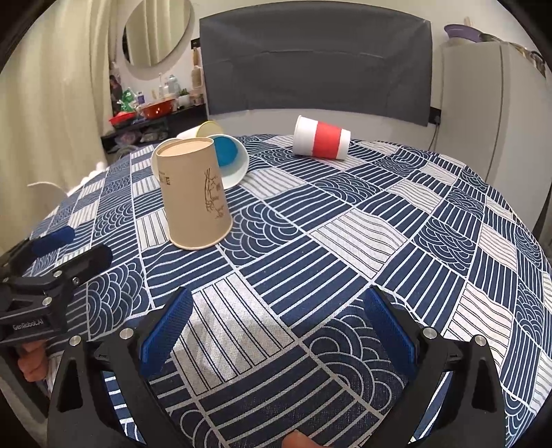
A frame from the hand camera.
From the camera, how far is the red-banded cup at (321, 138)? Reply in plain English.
It's 12 inches away.
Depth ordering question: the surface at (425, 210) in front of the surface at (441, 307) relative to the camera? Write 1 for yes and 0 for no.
0
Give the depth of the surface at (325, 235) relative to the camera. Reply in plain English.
It's about 8 inches away.
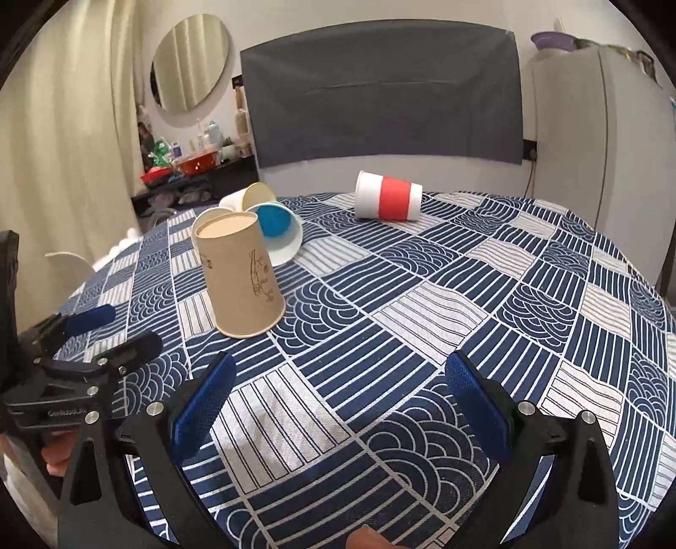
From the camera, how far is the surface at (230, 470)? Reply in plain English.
It's 4 inches away.
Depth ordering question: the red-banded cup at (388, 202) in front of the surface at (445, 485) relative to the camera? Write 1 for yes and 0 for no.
0
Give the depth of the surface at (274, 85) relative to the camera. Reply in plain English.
It's about 33 inches away.
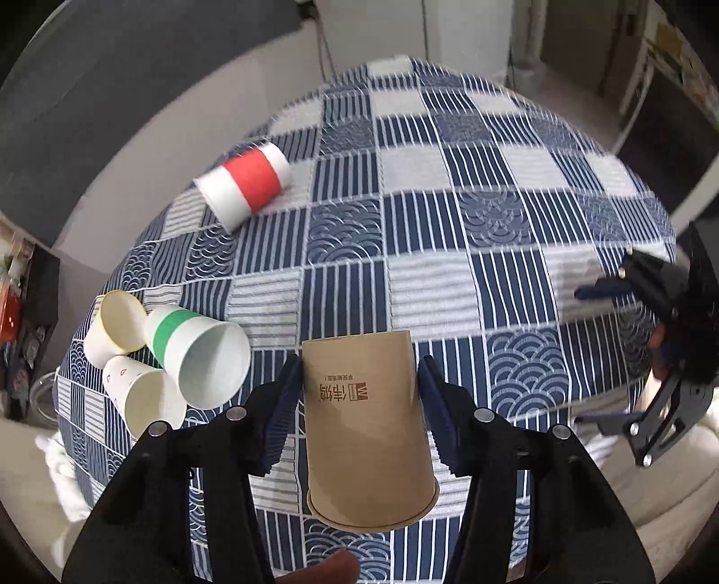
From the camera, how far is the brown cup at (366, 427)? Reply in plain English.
It's 4 inches away.
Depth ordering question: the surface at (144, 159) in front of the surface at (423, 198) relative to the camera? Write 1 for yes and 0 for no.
0
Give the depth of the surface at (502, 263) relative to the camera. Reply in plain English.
It's about 9 inches away.
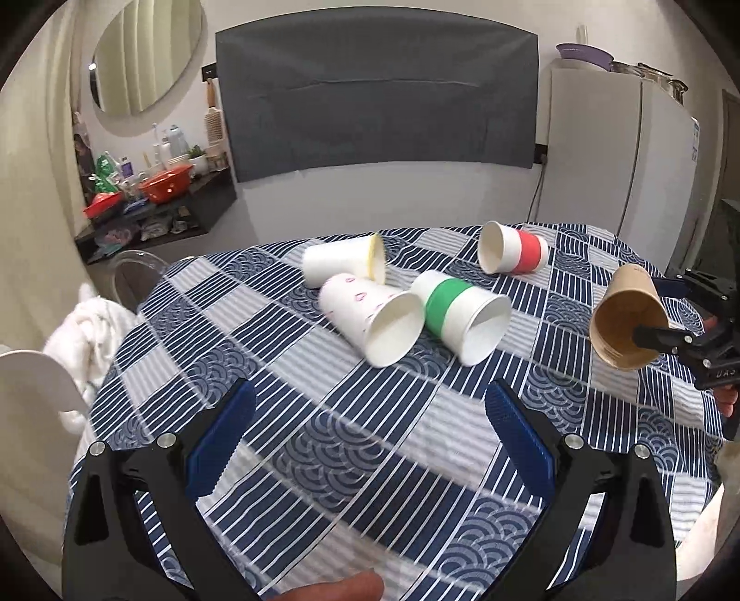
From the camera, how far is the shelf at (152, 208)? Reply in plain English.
It's 24 inches away.
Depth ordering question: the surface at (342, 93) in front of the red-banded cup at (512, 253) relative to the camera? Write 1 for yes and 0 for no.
0
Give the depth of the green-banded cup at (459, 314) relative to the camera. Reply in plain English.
It's about 9 inches away.
